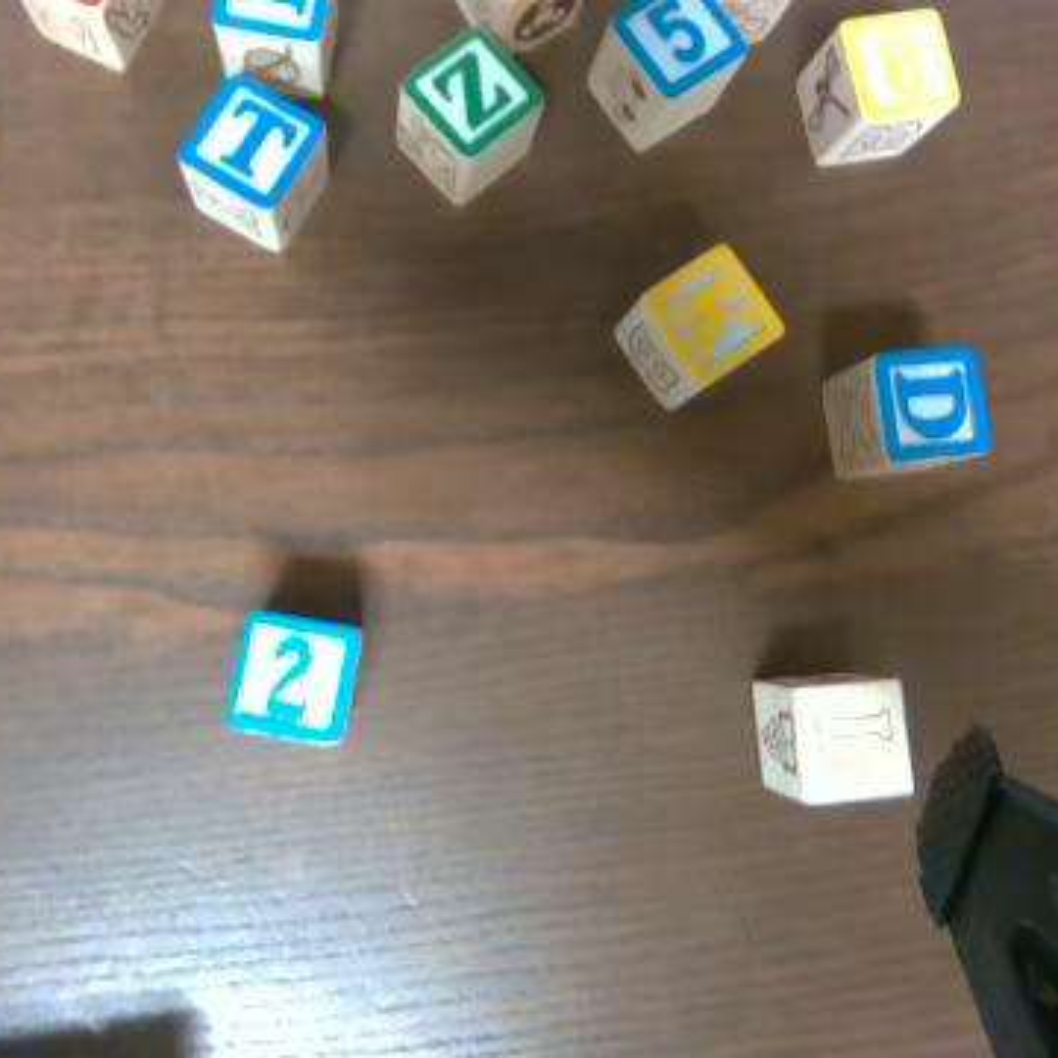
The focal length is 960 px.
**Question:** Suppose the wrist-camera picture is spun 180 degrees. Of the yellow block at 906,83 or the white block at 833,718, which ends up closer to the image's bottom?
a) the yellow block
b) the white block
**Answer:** a

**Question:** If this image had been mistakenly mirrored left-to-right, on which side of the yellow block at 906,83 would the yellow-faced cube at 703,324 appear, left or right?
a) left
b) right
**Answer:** b

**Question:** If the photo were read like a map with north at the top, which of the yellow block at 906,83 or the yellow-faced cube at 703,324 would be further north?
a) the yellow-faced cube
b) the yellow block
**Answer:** b

